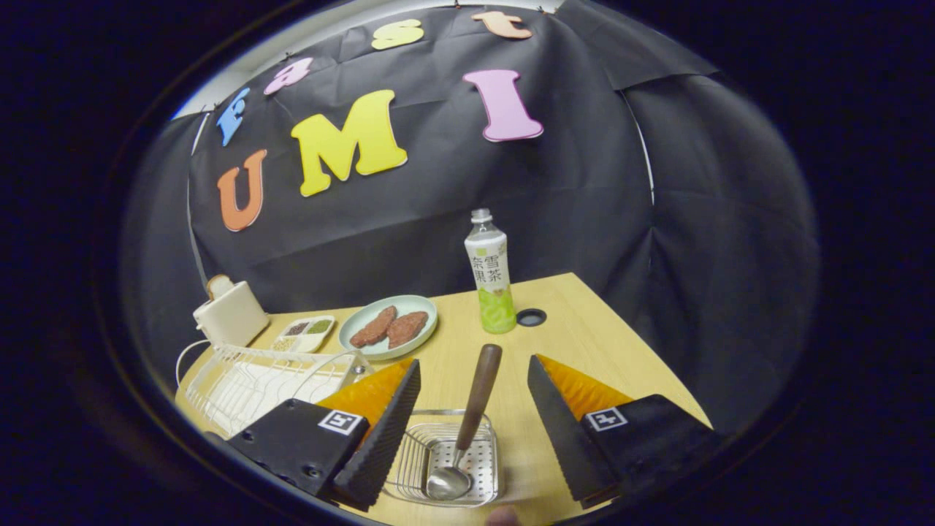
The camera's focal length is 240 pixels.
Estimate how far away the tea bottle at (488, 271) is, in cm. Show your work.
Actual span ≈ 5.3 cm
Opposite edges: (472, 273), (508, 269)
Span in pixels = √((508 - 472)² + (273 - 269)²) = 36 px
Distance = focal length · actual span / span in pixels = 240 · 5.3 / 36 = 35.3 cm
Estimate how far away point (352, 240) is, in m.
0.583
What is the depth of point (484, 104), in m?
0.495
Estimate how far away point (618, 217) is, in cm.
60.9
